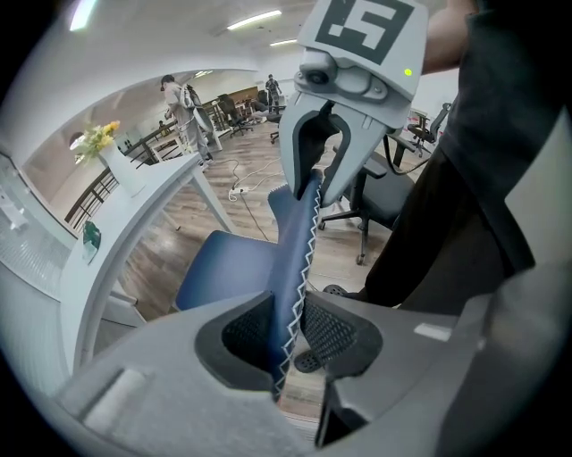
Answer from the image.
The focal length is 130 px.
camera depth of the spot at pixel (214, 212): 28.0 inches
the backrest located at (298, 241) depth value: 4.3 inches
